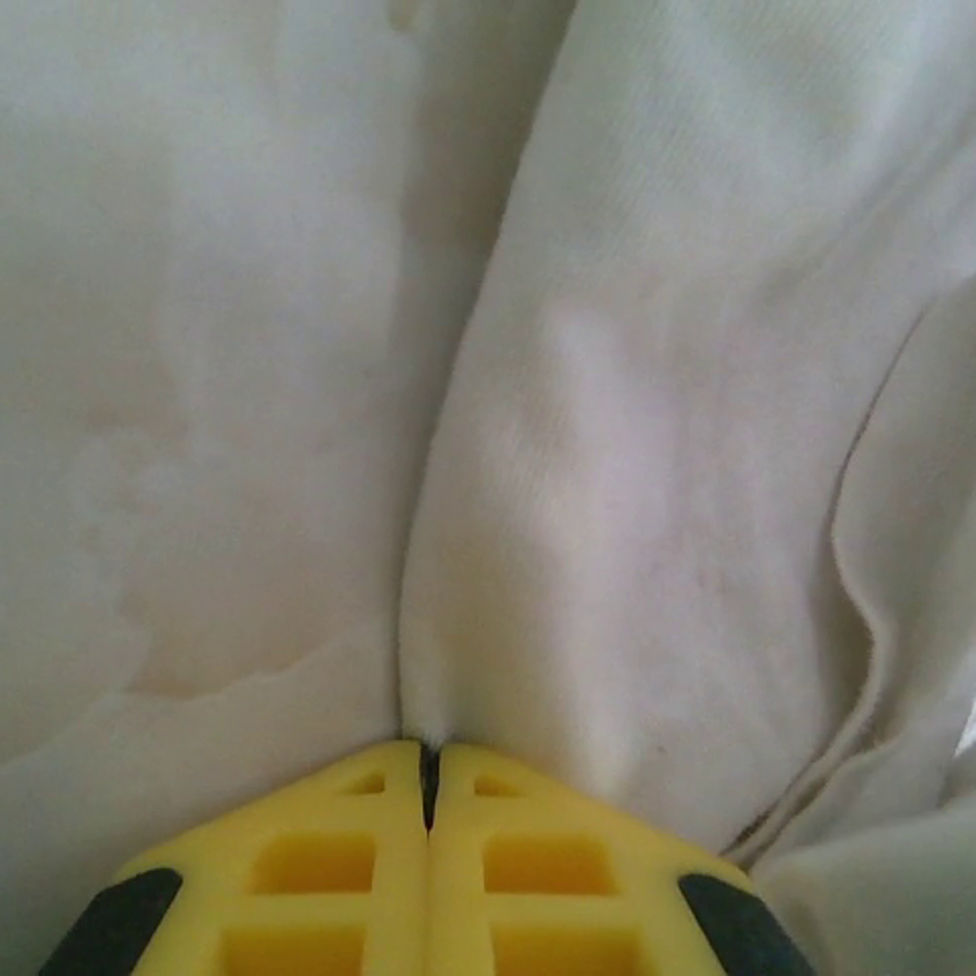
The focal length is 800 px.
### What direction, left or right, puts the gripper in line with the cloth seen at 135,269?
A) right B) left
B

### Please report the up or down distance, in the wrist camera image, between the gripper's pointing line and the cloth seen at 135,269.
A) down 6.1 cm B) up 6.1 cm
B

